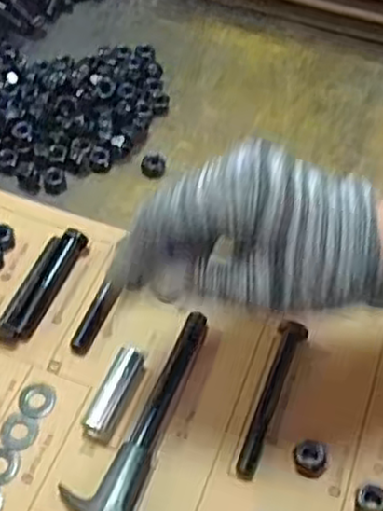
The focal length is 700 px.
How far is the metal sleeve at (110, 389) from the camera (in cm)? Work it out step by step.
Endpoints: (137, 348), (91, 438)
Real span ≈ 5.5 cm
Apparent span = √((137 − 91)² + (438 − 348)²) = 101 px
Distance from the camera = focal length × real span ÷ apparent span = 700 × 5.5 ÷ 101 = 38.1 cm
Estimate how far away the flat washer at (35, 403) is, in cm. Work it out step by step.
Endpoints: (18, 400), (56, 400)
Real span ≈ 2.1 cm
Apparent span = 56 − 18 = 38 px
Distance from the camera = focal length × real span ÷ apparent span = 700 × 2.1 ÷ 38 = 38.7 cm
